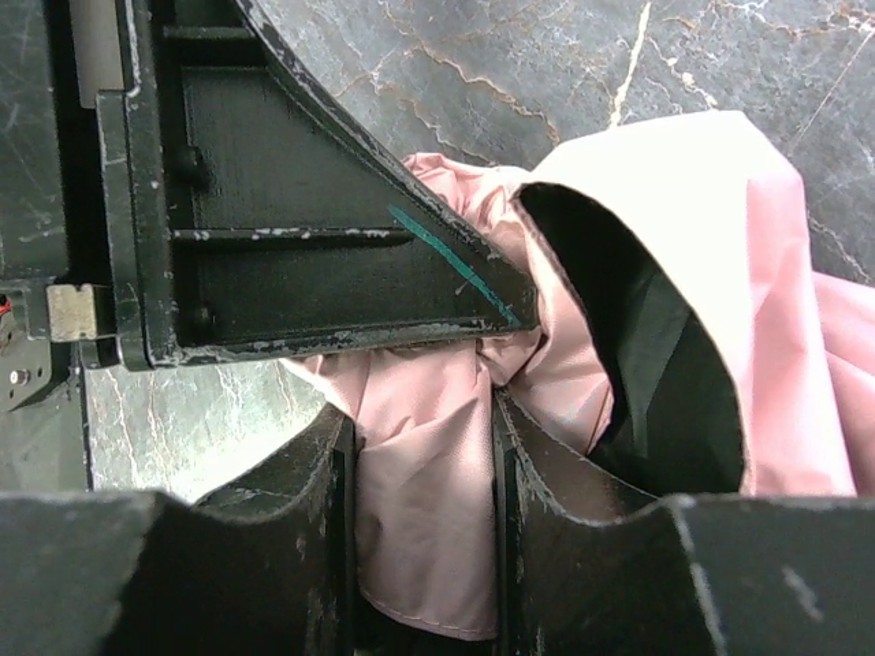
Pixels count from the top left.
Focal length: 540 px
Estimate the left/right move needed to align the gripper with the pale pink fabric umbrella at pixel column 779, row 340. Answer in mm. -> Right 62 millimetres.
